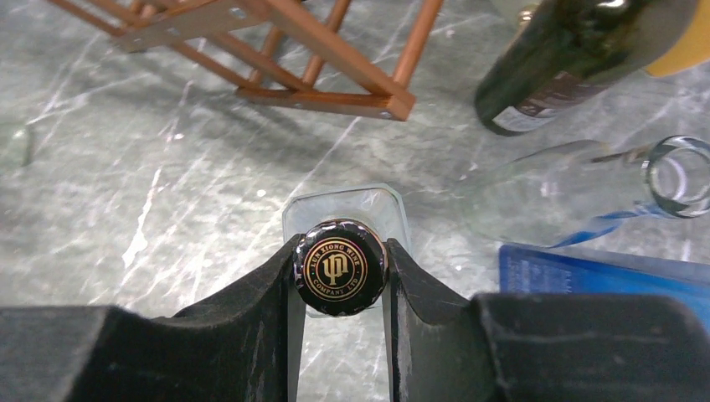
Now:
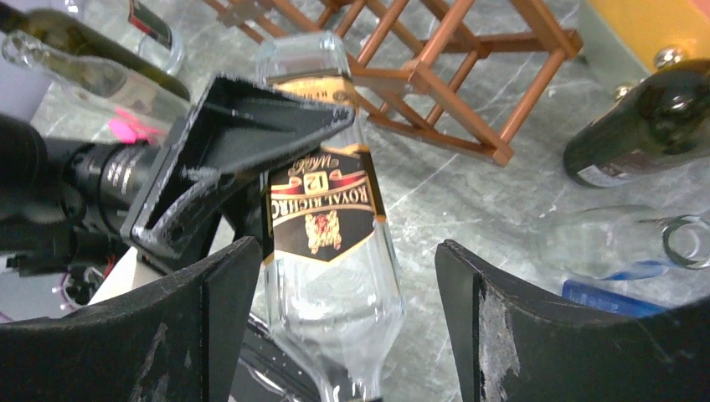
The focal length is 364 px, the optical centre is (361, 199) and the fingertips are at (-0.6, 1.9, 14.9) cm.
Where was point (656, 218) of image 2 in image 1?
[615, 152]
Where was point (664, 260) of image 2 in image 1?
[642, 207]
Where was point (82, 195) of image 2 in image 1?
out of view
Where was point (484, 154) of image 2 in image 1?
[376, 107]
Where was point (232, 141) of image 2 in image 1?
out of view
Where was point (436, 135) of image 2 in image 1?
[316, 94]
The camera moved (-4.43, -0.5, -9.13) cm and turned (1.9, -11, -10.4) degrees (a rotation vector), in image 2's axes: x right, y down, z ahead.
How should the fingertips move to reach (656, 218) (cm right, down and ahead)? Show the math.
In image 1: (615, 152)
Lens distortion: small
With the camera's turn undone = (615, 152) rotated by (-1.9, 11, 10.4) degrees = (740, 219)
Parallax in x = 740 − 656 = 84 px
Pixels from centre = 740 − 361 = 379 px
Depth = (focal length × move right − pixels from centre × move ahead) / parallax = (364 × (-4.43) − 379 × (-9.13)) / 84 = (-1612.52 − (-3460.27)) / 84 = 1847.75 / 84 = 22.0 cm
Right of the camera ≈ 18.1 cm
Down from the camera ≈ 1.2 cm
From the fingertips = (right, down, depth) − fingertips = (18.1, 1.2, 22.0) − (-0.6, 1.9, 14.9) = (18.7, -0.7, 7.1) cm
Between the fingers? no
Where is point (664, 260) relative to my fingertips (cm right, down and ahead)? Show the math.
In image 1: (642, 207)
Lens distortion: small
With the camera's turn undone = (642, 207) rotated by (-1.9, 11, 10.4) degrees = (767, 290)
Parallax in x = 767 − 664 = 103 px
Pixels from centre = 767 − 361 = 406 px
Depth = (focal length × move right − pixels from centre × move ahead) / parallax = (364 × (-4.43) − 406 × (-9.13)) / 103 = (-1612.52 − (-3706.78)) / 103 = 2094.26 / 103 = 20.3 cm
Right of the camera ≈ 17.1 cm
Down from the camera ≈ 3.4 cm
From the fingertips = (right, down, depth) − fingertips = (17.1, 3.4, 20.3) − (-0.6, 1.9, 14.9) = (17.7, 1.5, 5.4) cm
Between the fingers? no
